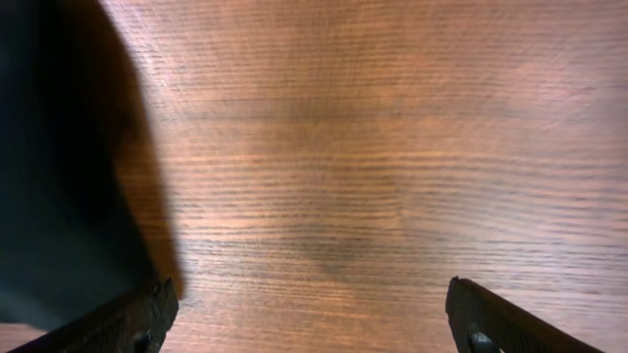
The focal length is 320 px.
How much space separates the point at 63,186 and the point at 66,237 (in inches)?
0.95

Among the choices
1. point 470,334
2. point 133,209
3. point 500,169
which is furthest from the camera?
point 133,209

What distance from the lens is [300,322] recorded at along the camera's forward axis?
0.499 feet

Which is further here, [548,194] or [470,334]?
[548,194]

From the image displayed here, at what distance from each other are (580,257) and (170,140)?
17.0 centimetres

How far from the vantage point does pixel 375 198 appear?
125mm

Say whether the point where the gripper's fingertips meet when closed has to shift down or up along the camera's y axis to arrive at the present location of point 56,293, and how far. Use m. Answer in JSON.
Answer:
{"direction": "down", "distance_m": 0.020}

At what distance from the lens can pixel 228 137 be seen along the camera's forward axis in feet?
0.402

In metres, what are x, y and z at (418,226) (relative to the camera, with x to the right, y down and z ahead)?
(0.043, 0.021, 0.128)

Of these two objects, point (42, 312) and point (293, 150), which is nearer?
point (293, 150)

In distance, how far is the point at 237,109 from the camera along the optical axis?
4.65 inches

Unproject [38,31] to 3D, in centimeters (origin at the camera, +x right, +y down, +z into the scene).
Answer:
(-9.6, -5.1, 11.1)

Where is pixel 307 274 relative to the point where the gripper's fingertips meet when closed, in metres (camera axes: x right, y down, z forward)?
(-0.001, 0.009, 0.047)

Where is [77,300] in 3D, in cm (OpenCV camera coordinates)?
(-11.0, 5.9, 14.8)

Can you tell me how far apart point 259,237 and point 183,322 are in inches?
2.65

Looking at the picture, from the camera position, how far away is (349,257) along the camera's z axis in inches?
5.36

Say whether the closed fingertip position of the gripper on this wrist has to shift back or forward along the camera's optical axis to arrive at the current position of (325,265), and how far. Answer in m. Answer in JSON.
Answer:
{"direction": "forward", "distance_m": 0.044}

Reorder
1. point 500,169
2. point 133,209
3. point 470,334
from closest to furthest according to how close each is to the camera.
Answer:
point 470,334 → point 500,169 → point 133,209

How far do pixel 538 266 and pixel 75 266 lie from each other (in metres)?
0.201

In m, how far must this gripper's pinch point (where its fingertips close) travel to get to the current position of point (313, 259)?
0.044

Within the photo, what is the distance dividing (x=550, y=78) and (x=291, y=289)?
0.129 meters

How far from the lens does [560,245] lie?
0.410ft

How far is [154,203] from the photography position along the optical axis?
0.446ft

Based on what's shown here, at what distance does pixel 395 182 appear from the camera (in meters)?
0.122

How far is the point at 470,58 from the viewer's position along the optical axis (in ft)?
0.343

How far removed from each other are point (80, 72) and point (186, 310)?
0.115 meters

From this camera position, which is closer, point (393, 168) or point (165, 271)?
point (393, 168)
